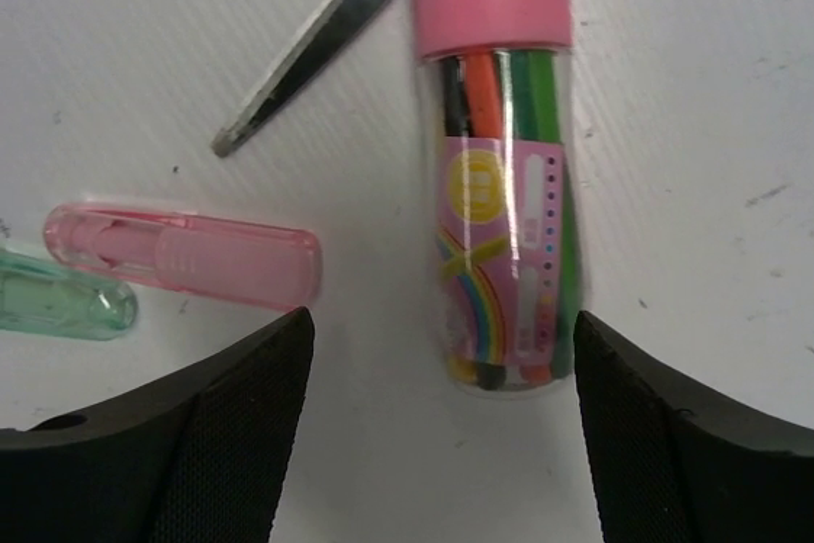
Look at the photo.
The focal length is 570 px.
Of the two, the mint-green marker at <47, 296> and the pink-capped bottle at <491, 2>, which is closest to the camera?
the pink-capped bottle
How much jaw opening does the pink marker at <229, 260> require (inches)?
1.0 inches
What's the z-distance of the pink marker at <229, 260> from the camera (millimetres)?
182 millimetres
